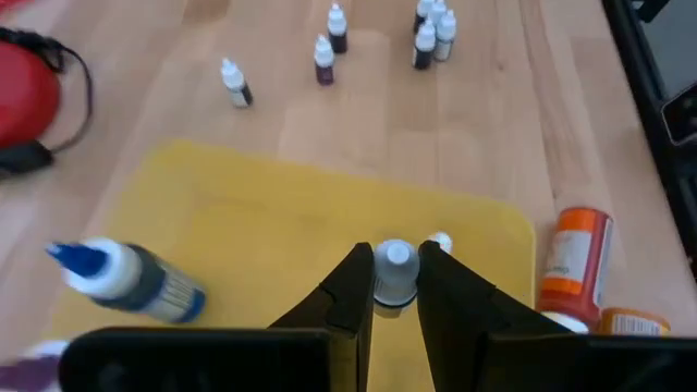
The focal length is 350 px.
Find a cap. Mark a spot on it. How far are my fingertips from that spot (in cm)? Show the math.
Where the fingertips would meet: pixel (384, 261), depth ≈ 11.0 cm
Cap: pixel (81, 259), depth ≈ 15.6 cm
Ahead = object depth - fingertip depth = 15.6 - 11.0 = 4.6 cm
Right of the fingertips ≈ -13.1 cm
Down from the fingertips ≈ 0.8 cm
Total distance = √(ahead² + right² + down²) = √(4.6² + (-13.1)² + 0.8²) = 13.9 cm
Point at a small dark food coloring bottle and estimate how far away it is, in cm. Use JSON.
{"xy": [425, 43], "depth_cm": 32.7}
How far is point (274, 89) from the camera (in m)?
0.343
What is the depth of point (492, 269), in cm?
25.8
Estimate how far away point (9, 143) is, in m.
0.298
